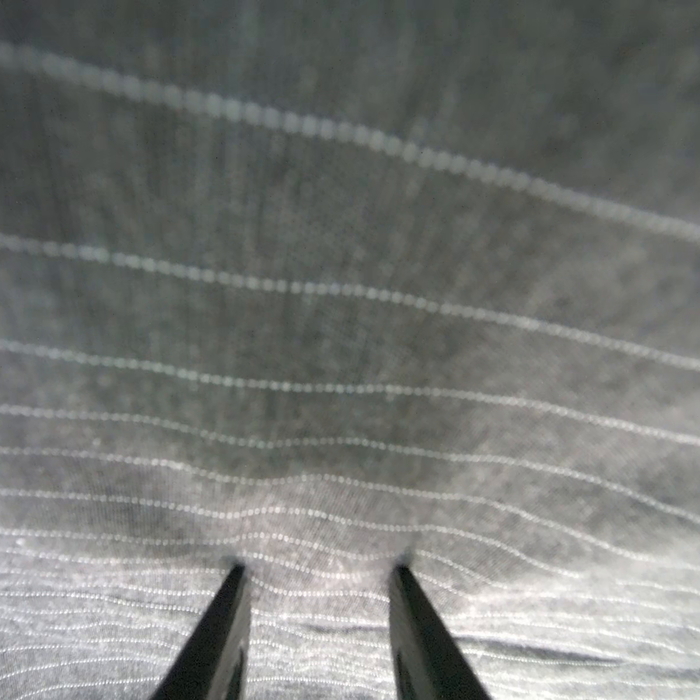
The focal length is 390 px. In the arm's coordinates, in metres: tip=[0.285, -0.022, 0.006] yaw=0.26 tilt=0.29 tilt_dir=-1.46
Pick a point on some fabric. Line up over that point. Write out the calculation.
Fabric: at (311, 290)
Going straight down, the gripper lands at: (310, 586)
Error right in the image ≈ 0.000 m
Error up in the image ≈ 0.077 m
Image right, in the arm's axes = (cos(yaw), sin(yaw)) = (cos(0.26), sin(0.26)) = (0.966, 0.257)
Image up, in the arm's axes = (-sin(yaw), cos(yaw)) = (-0.257, 0.966)
Move = error right × image right + error up × image up = 0.000 × (0.966, 0.257) + 0.077 × (-0.257, 0.966) = (-0.020, 0.074) m
Goal = tip + move = (0.285, -0.022) + (-0.020, 0.074) = (0.265, 0.052) m
Distance to move = √((-0.020)² + 0.074²) = 0.077 m
Lined up already (within 0.02 m)? 0.077 ≥ 0.02, so no
